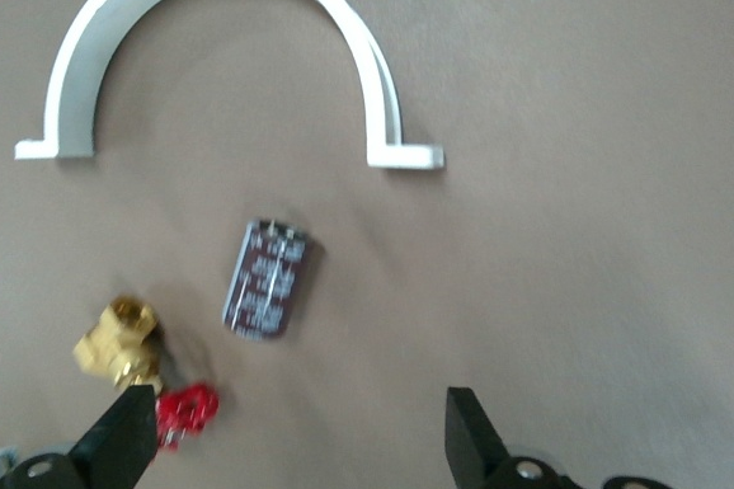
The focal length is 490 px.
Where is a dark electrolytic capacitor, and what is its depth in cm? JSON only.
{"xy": [267, 278], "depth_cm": 20.4}
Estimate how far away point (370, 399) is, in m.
0.23
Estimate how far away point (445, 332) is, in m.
0.21
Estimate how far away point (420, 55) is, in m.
0.20
